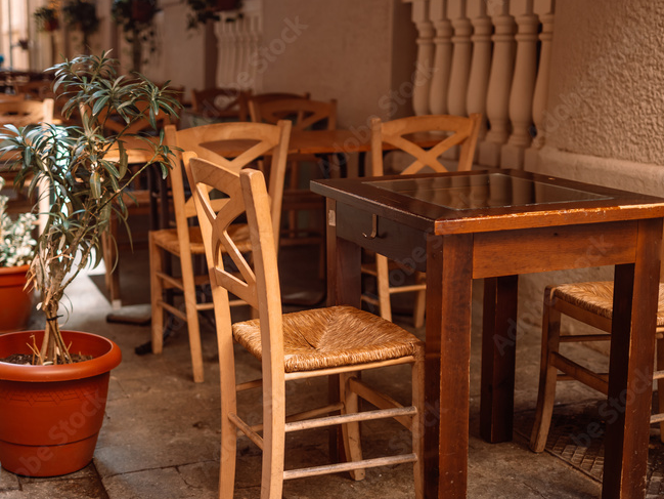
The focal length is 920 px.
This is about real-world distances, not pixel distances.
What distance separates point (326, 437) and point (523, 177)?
1.09 m

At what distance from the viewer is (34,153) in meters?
2.70

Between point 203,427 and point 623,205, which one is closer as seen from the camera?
point 623,205

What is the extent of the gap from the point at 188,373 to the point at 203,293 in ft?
1.47

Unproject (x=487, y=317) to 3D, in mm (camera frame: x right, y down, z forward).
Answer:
(521, 227, 3109)

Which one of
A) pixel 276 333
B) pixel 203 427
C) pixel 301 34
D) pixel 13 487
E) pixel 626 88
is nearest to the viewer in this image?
pixel 276 333

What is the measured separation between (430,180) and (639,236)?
27.7 inches

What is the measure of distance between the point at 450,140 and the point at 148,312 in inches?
70.6

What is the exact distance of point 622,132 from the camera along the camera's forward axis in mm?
3925

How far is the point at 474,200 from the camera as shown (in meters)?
2.43

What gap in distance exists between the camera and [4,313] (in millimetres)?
4145

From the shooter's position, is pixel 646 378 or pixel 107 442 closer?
pixel 646 378

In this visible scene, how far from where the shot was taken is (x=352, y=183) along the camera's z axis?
271 centimetres

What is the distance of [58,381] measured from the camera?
2.68 meters

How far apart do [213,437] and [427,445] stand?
102 centimetres

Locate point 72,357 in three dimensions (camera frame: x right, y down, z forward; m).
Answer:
(-0.84, 0.35, 2.96)

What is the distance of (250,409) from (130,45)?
362 inches

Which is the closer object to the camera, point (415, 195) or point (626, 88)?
point (415, 195)

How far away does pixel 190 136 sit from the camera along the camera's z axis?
137 inches

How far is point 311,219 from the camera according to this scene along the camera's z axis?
6.40 meters

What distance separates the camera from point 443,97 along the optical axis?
5.26 metres

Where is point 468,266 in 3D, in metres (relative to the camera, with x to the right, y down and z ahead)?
(0.32, 0.04, 2.20)

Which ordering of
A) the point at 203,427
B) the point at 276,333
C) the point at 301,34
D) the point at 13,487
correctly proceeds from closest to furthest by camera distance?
the point at 276,333 → the point at 13,487 → the point at 203,427 → the point at 301,34
